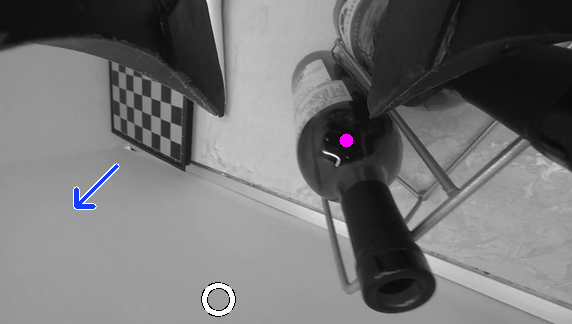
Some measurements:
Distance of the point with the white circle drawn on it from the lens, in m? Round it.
0.30 meters.

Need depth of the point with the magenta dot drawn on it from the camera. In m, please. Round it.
Roughly 0.17 meters from the viewpoint.

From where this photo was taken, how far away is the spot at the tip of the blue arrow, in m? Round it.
Depth: 0.45 meters.

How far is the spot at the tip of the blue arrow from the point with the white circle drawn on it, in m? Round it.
Around 0.31 meters.

